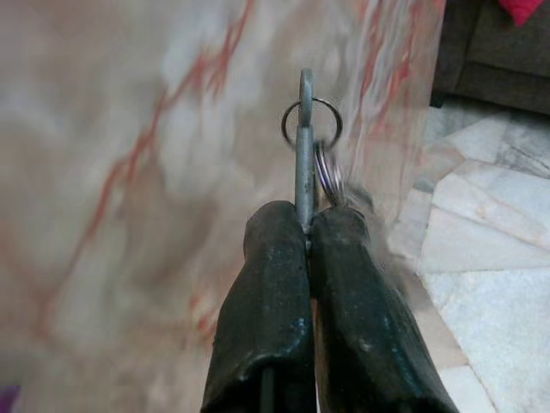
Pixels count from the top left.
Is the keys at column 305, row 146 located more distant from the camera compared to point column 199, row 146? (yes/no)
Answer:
no
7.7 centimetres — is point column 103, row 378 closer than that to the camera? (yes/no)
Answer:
no
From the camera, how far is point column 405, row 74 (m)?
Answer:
0.456 metres
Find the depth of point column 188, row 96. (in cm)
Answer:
16.2 centimetres
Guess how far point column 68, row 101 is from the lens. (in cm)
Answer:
11.9 centimetres
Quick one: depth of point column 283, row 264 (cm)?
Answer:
6.8 centimetres
